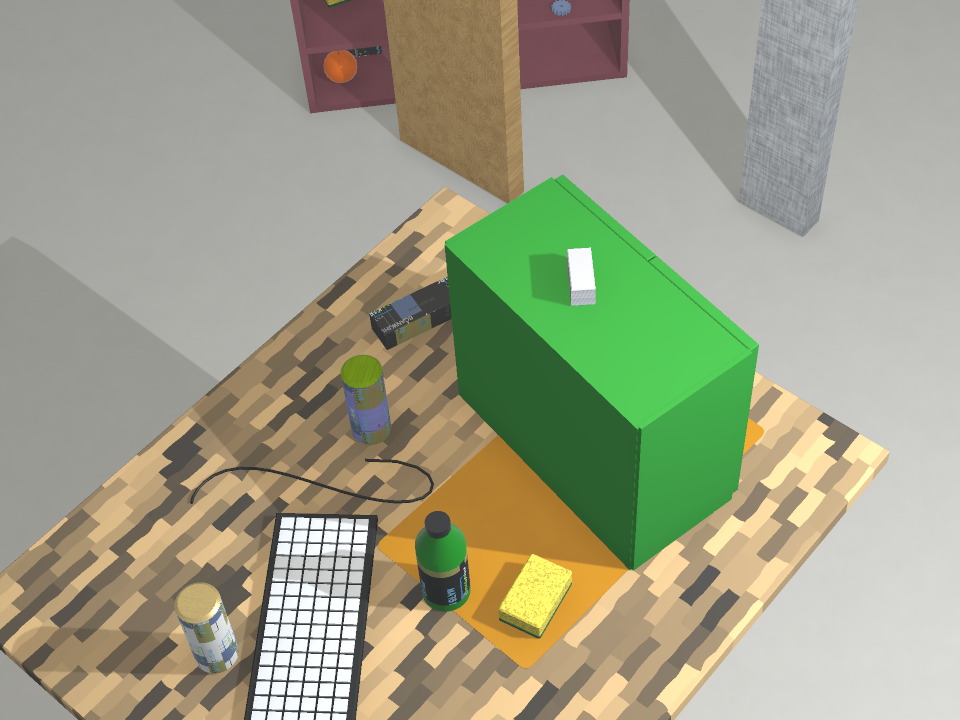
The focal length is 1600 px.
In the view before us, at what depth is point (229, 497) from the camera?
2077 mm

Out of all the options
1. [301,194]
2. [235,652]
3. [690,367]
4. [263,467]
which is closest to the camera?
[690,367]

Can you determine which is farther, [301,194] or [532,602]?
[301,194]

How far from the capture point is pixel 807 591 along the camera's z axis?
2.871 m

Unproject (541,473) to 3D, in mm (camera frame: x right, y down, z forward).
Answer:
(79, 146, 2059)

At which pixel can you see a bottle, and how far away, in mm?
(442, 563), 1871 mm

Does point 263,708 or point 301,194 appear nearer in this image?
point 263,708

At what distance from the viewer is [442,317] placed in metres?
2.227

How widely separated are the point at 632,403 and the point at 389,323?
1.744ft

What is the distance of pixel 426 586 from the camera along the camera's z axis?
1927 mm

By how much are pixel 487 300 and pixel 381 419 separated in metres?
0.269

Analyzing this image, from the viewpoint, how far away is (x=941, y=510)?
2.961 m

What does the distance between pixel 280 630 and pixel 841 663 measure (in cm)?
122.9

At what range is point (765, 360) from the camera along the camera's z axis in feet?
10.469

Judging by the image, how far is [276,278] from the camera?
3383 mm

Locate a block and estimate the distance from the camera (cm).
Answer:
(581,276), 184.1 cm

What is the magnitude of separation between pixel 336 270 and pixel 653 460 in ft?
5.515

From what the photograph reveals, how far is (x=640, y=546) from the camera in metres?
1.948

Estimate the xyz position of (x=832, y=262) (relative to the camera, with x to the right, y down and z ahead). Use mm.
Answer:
(735, -203, 3338)
